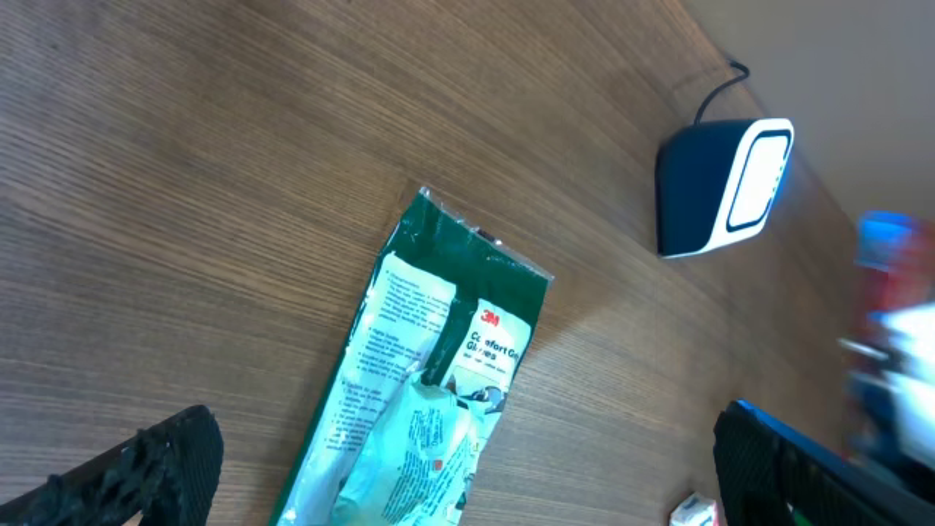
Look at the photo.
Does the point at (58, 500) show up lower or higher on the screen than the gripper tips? The point at (58, 500) is lower in the picture.
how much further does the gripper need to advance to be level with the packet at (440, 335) The packet at (440, 335) is 17.9 cm ahead.
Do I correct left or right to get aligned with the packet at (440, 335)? Easy: left.
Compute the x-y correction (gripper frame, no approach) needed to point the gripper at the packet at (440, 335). Move the gripper 1.7 cm to the left and 10.0 cm down.
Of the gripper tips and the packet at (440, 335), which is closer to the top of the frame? The packet at (440, 335) is nearer the top of the frame than the gripper tips.
